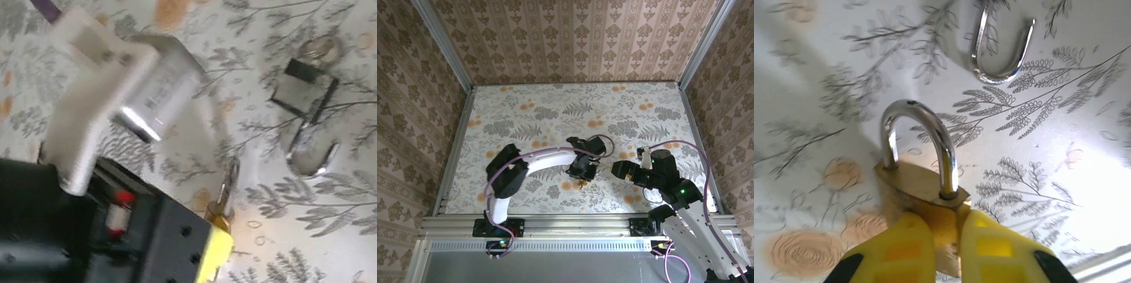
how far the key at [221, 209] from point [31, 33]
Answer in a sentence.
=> The distance from the key at [221, 209] to point [31, 33] is 38.8 cm.
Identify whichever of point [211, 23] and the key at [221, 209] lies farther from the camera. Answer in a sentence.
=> Of the two, point [211, 23] and the key at [221, 209], the farther is point [211, 23].
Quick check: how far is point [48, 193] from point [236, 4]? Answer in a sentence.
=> Taking depth into account, point [48, 193] and point [236, 4] are 20.0 cm apart.
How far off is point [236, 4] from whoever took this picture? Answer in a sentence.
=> The camera sees point [236, 4] at a depth of 31.5 cm.
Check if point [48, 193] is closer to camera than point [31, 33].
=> Yes
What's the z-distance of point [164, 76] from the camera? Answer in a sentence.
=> The estimated depth of point [164, 76] from the camera is 18.7 cm.
